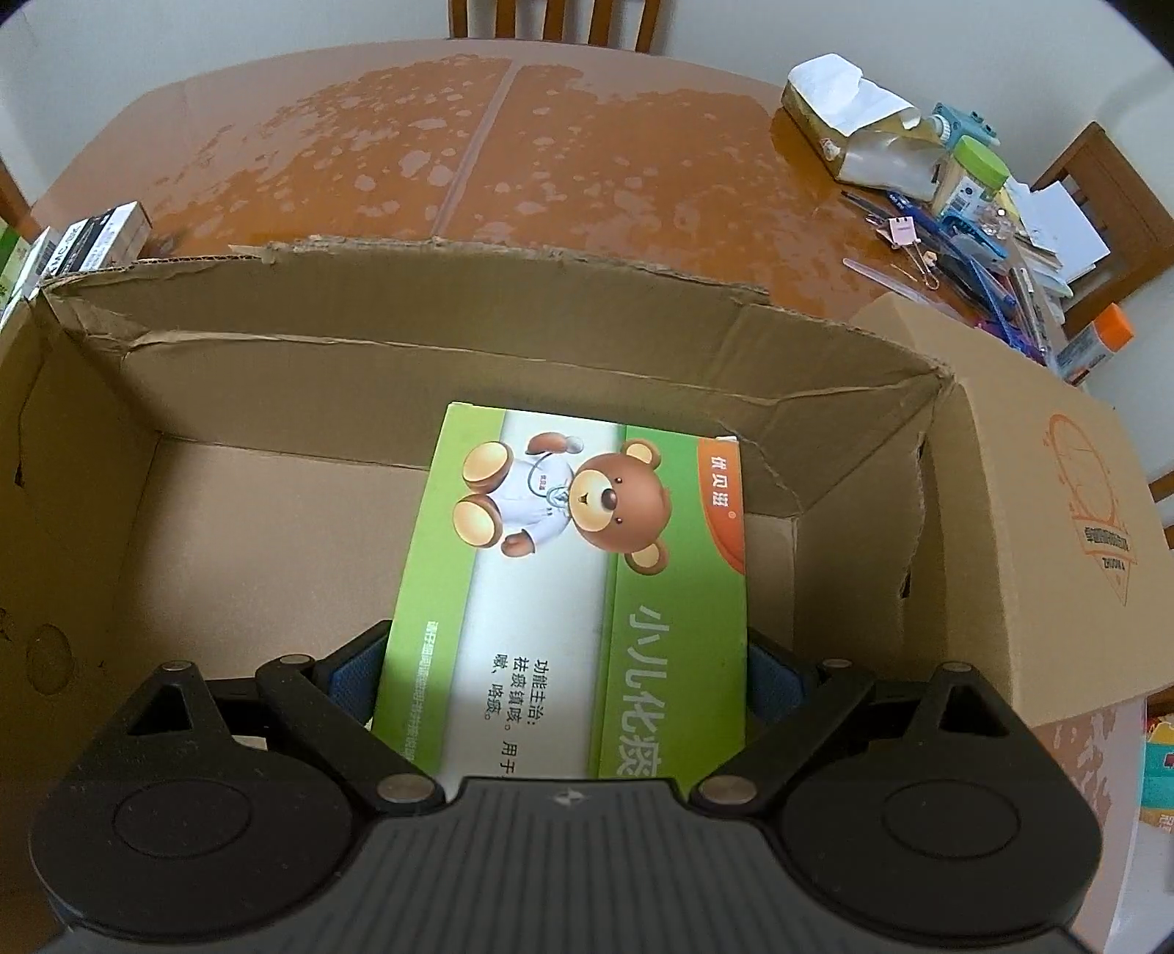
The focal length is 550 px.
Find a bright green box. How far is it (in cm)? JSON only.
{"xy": [569, 630], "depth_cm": 11.8}
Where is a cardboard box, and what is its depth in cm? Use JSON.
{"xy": [218, 435], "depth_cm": 19.1}
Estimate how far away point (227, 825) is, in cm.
4.4
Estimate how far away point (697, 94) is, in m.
0.353
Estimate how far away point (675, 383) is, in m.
0.136
